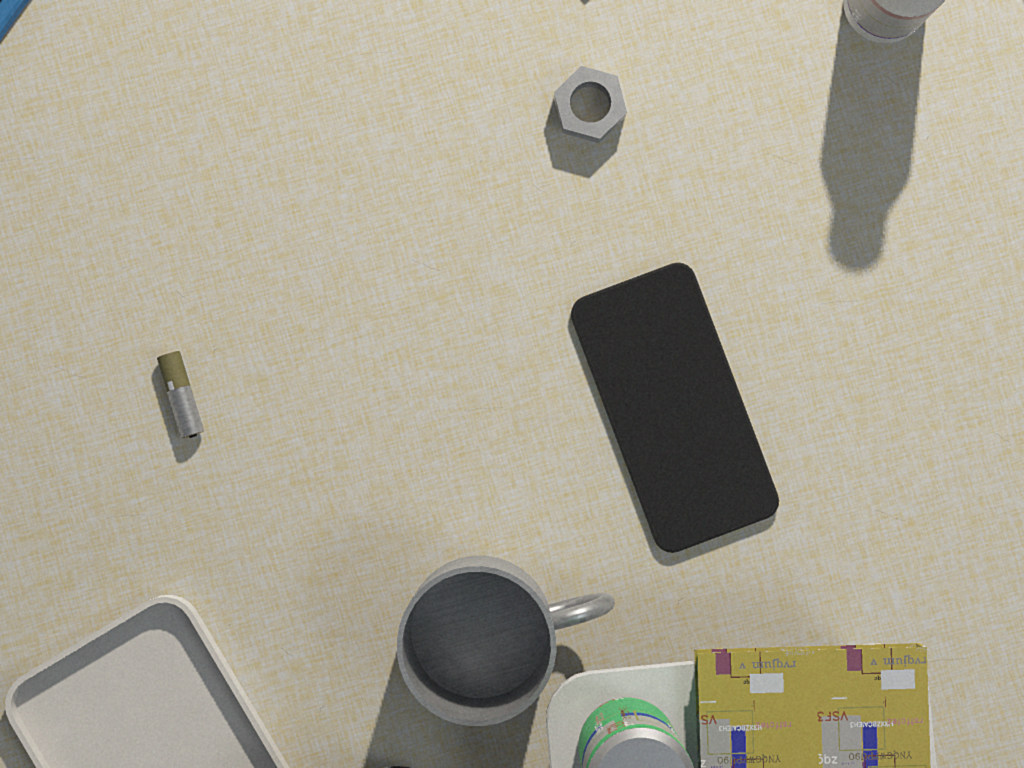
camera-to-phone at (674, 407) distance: 4 ft
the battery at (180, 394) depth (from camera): 4 ft
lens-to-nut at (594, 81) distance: 4 ft
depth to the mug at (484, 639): 4 ft
